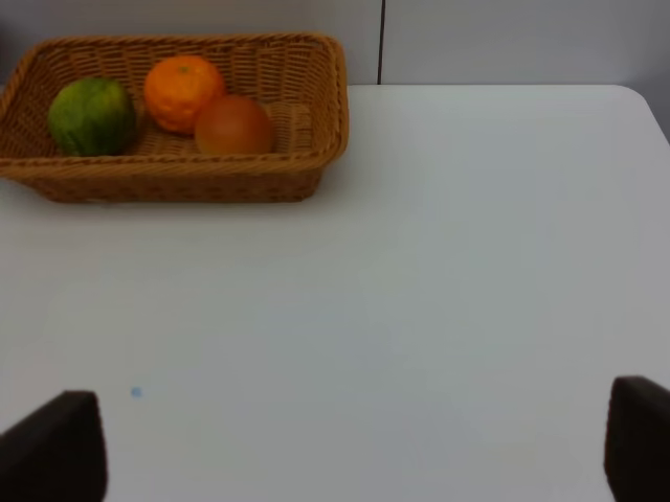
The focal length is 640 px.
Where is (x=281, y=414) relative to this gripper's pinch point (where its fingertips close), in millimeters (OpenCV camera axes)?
(-38, 73, 285)

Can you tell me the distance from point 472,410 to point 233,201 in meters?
0.257

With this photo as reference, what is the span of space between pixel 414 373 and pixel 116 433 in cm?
19.2

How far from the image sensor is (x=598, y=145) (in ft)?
1.929

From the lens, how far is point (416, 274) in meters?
0.483

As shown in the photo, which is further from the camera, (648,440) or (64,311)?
(64,311)

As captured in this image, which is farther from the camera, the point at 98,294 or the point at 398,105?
the point at 398,105

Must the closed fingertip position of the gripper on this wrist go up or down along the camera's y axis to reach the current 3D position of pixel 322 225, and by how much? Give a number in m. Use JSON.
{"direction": "up", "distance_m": 0.052}

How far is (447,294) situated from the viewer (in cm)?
47.0

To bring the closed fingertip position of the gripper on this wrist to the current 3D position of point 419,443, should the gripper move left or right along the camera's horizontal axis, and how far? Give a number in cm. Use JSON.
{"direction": "right", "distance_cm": 4.8}

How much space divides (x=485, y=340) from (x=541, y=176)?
0.621 ft

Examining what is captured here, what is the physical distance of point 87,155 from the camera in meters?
0.517

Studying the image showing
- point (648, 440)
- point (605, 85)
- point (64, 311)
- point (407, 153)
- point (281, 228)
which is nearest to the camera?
point (648, 440)

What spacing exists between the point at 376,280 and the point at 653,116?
0.407 meters

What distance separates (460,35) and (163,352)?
0.405 metres

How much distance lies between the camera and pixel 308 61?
0.600 meters

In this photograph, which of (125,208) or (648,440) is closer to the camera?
(648,440)

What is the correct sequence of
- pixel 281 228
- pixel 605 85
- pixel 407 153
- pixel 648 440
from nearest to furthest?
pixel 648 440, pixel 281 228, pixel 407 153, pixel 605 85

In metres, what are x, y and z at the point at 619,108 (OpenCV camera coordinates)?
(0.275, -0.141, 0.629)

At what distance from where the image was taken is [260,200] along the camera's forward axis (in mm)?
533

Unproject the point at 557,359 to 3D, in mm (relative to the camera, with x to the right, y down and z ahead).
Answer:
(148, 72, 432)

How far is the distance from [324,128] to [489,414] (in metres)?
0.276

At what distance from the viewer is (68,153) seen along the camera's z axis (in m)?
0.522

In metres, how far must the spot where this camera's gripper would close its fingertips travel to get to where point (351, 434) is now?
0.288

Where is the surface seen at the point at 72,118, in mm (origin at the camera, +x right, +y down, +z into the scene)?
(-209, -106, 508)

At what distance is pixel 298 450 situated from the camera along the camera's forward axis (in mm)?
389

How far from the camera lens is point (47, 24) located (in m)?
0.605
